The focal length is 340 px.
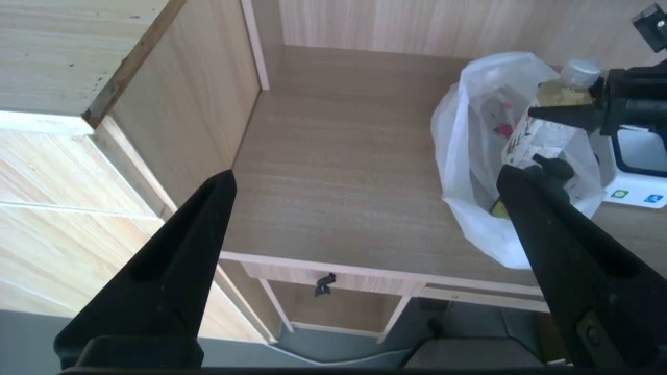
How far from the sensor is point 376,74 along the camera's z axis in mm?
668

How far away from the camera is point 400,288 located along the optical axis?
539 millimetres

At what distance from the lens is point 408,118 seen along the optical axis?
60.3cm

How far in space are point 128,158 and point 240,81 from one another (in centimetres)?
27.0

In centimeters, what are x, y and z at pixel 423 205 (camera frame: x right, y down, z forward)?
(13.4, 1.5, 50.3)

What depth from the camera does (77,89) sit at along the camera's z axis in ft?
0.856

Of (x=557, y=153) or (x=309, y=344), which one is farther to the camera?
(x=309, y=344)

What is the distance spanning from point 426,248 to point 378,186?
115 mm

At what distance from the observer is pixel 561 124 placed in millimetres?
359

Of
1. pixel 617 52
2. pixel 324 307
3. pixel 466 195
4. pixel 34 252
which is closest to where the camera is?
pixel 466 195

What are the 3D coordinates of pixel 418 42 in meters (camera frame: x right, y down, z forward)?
(0.170, -0.297, 0.672)

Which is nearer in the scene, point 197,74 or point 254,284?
point 197,74

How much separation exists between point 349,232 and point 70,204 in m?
0.321

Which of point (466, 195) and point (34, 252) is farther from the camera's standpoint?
point (34, 252)

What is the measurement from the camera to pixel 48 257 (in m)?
0.526

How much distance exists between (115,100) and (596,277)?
316 mm

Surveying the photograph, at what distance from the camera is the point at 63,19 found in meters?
0.317

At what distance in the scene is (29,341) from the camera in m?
1.082

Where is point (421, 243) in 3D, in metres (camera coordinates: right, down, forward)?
(0.122, 0.064, 0.470)

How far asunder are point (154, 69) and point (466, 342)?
3.502 feet

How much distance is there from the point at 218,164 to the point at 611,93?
0.454 m

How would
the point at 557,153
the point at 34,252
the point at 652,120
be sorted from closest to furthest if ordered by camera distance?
the point at 652,120
the point at 557,153
the point at 34,252

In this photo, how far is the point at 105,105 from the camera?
26.5 cm
